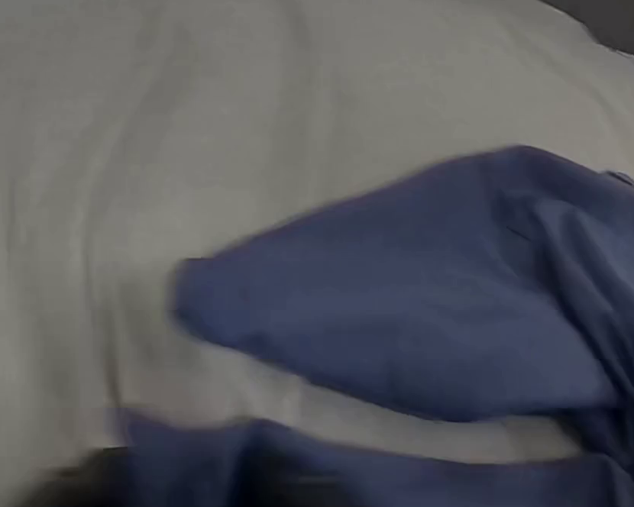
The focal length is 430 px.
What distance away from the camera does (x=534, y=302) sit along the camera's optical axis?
0.17m

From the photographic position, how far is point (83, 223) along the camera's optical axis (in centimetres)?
16.1

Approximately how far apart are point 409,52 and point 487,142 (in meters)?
0.15

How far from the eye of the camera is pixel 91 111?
22.5 cm

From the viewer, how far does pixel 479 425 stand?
0.471ft

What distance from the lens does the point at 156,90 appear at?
25.3 centimetres

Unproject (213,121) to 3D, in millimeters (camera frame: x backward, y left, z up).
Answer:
(-235, 56, 76)

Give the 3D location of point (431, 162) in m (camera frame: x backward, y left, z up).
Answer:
(-0.246, -0.067, 0.051)

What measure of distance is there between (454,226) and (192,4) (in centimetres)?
39.8

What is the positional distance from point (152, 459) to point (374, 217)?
12.9cm

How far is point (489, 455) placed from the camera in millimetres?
135

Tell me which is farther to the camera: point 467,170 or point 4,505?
point 467,170

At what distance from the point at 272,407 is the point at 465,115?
260 mm

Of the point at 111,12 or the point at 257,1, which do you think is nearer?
the point at 111,12

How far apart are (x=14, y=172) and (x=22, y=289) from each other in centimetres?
8.1

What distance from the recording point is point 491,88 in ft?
1.18

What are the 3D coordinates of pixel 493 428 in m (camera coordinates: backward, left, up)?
(-0.144, -0.067, -0.060)

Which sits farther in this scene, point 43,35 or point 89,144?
point 43,35

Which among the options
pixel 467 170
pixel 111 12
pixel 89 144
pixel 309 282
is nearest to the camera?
pixel 309 282

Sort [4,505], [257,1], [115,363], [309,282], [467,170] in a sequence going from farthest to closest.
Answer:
[257,1]
[467,170]
[309,282]
[115,363]
[4,505]

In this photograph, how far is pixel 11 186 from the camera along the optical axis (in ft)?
0.55

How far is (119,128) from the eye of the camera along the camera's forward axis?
21.5 cm

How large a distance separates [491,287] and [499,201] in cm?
6.5
